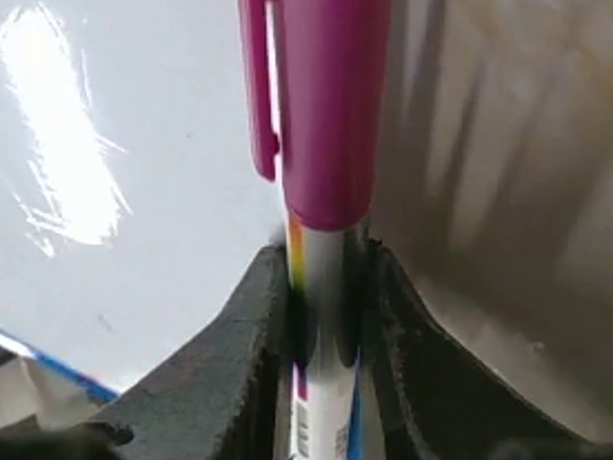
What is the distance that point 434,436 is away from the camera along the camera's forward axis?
0.08 metres

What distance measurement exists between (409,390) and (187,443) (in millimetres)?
27

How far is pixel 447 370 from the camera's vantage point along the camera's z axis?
100mm

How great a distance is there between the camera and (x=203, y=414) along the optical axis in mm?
85

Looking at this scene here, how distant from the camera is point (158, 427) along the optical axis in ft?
0.27

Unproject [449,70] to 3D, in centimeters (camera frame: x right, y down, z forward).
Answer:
(1.9, -2.2, 11.6)

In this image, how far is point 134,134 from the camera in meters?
0.16

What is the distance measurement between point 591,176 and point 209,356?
0.160 feet

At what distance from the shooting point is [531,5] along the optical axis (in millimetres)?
97

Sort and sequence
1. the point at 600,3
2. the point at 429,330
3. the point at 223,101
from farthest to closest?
1. the point at 223,101
2. the point at 429,330
3. the point at 600,3

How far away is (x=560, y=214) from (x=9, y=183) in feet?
0.47

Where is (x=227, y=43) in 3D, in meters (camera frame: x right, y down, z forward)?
(-0.012, -0.029, 0.135)

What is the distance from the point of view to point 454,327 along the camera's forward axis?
0.14 metres

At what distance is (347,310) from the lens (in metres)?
0.13

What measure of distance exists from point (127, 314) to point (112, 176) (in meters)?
0.04

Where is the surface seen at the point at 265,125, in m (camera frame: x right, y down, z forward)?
(-0.005, -0.012, 0.097)

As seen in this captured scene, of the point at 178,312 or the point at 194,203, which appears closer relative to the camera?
the point at 194,203

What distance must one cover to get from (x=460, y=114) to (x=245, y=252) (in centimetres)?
6.1

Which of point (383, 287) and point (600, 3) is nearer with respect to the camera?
point (600, 3)

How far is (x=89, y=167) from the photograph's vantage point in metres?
0.18

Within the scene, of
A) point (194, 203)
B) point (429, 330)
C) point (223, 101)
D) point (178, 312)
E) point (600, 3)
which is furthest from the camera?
point (178, 312)

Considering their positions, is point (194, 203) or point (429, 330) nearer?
point (429, 330)
